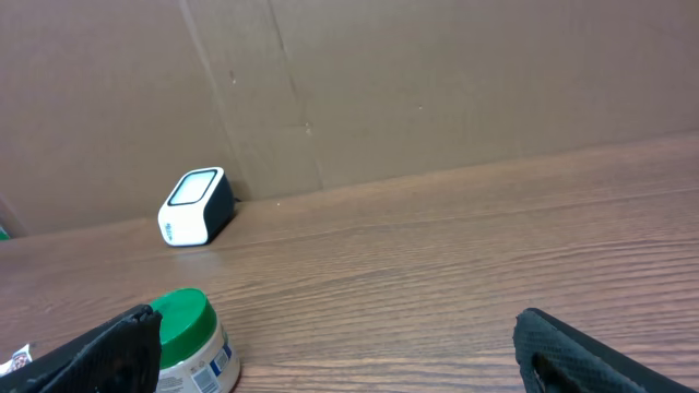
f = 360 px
> Which is closer: the surface at 213,328, the surface at 85,274? Return JSON.
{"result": "surface at 213,328"}
> Which is closer: the surface at 59,55, the surface at 632,245? Return JSON.
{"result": "surface at 632,245"}
> I'm checking: the surface at 403,37 further than 300 mm from the camera? Return JSON.
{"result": true}
> How far does the surface at 378,142 lie from the point of view of this shot, in mm? Return JSON.
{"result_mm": 606}
> Depth estimate for the surface at 676,135, please. Report lengths in mm. Return JSON.
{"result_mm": 522}
